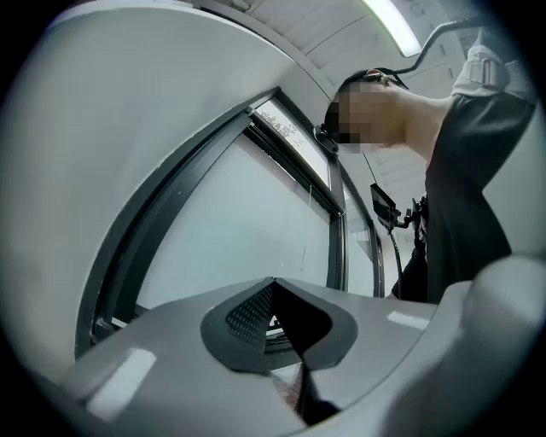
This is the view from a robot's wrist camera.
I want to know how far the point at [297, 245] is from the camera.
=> around 62.5 centimeters
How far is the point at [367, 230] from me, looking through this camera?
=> around 240.9 centimeters
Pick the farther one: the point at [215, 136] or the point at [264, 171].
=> the point at [264, 171]
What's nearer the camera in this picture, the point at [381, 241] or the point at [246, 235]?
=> the point at [246, 235]
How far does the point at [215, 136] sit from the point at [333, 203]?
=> around 82.0 centimeters
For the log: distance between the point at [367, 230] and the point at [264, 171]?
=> around 278.1 centimeters
